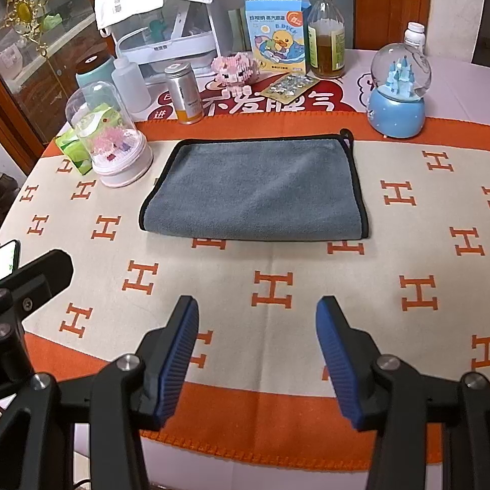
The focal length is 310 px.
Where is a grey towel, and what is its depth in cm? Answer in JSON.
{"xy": [273, 188], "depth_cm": 41.7}
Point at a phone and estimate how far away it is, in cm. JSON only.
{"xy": [4, 259], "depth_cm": 42.4}
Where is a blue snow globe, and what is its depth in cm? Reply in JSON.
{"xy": [400, 68], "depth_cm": 39.3}
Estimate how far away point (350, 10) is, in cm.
63.8
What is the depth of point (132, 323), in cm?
34.8
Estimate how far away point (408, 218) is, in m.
0.38
